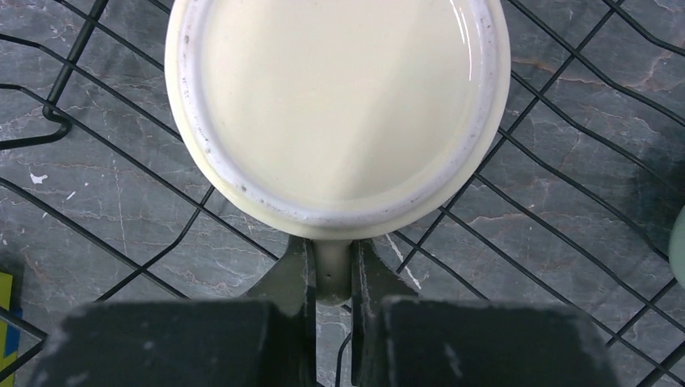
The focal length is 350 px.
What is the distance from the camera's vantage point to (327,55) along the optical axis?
107mm

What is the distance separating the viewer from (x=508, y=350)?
3.1 centimetres

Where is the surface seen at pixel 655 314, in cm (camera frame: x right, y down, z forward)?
(20.7, 7.9, 22.8)

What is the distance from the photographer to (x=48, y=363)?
0.032 meters

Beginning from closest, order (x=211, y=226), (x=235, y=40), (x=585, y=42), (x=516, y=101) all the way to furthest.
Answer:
(x=235, y=40) < (x=585, y=42) < (x=516, y=101) < (x=211, y=226)

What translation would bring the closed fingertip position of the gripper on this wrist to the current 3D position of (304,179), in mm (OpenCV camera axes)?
(-10, -22, -39)

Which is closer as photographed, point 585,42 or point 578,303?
point 585,42

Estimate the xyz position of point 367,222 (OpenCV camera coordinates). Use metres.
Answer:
(0.009, 0.009, 0.111)

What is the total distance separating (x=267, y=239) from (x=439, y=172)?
0.466 feet

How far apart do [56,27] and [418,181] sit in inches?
9.05

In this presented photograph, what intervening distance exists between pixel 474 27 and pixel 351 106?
44 millimetres

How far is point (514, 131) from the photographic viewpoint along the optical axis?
207 mm

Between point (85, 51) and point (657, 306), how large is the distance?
0.392 meters

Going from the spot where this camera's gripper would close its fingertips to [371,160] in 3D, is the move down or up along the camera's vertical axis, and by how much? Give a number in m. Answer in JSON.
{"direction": "up", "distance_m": 0.028}

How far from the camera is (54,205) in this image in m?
0.223

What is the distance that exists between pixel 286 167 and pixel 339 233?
0.089 ft

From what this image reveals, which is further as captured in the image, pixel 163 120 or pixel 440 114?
pixel 163 120

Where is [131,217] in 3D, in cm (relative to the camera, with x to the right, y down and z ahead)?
(-13.5, 1.5, 22.4)

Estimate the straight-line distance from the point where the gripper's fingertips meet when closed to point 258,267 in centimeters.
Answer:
10.0

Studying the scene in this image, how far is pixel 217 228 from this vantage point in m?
0.224

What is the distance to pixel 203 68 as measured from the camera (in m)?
0.105

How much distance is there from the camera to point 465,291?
0.227 meters

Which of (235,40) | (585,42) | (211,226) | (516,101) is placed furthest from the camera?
(211,226)

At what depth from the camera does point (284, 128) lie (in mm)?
109

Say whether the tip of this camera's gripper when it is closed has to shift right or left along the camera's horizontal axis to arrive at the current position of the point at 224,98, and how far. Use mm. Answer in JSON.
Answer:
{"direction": "left", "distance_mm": 34}
